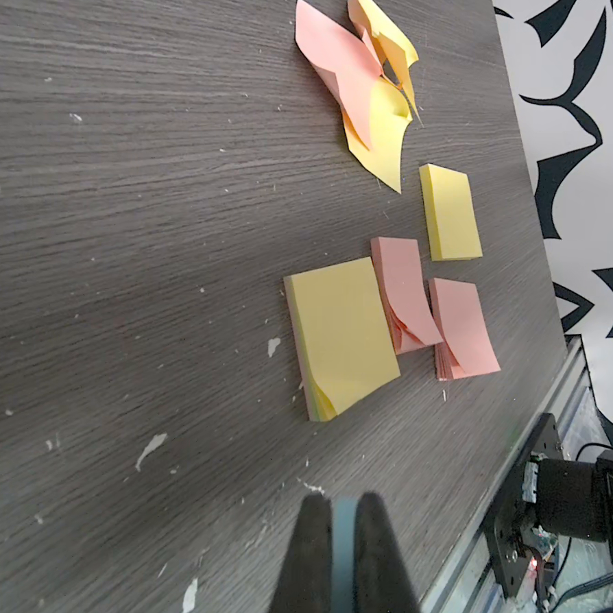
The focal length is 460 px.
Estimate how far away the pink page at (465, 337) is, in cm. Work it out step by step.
Actual size ≈ 7.7 cm
Opposite edges: (460, 282), (469, 376)
Size in the image = √((469 - 460)² + (376 - 282)²) = 94 px
Depth = focal length · actual size / size in the image = 460 · 7.7 / 94 = 37.7 cm
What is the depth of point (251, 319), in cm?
23.2
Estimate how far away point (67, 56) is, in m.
0.180
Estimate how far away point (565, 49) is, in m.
0.652
